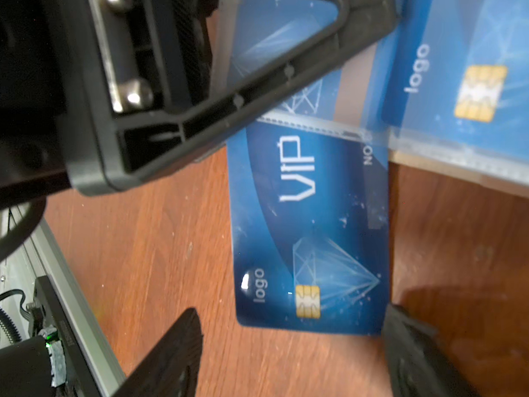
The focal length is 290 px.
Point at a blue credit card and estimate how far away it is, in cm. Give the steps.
Position in the image: (307, 182)
Edge pixels: (307, 131), (310, 330)
Apparent size = sqrt((310 - 307)**2 + (330 - 131)**2) = 199 px
Actual size ~ 6.7 cm
Depth = focal length * actual size / apparent size = 290 * 6.7 / 199 = 9.8 cm
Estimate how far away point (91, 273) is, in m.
0.25
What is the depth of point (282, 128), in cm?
10.1
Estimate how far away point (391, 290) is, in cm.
9.2
